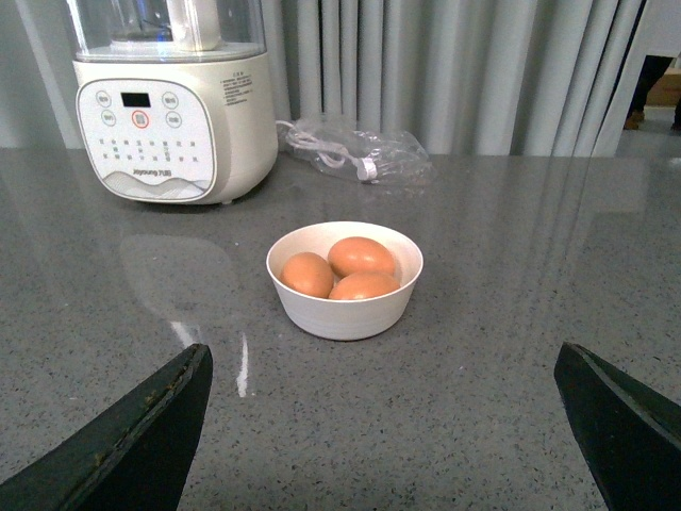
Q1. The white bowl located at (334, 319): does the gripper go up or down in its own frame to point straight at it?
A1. Down.

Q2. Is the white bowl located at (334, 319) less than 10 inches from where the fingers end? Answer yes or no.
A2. Yes.

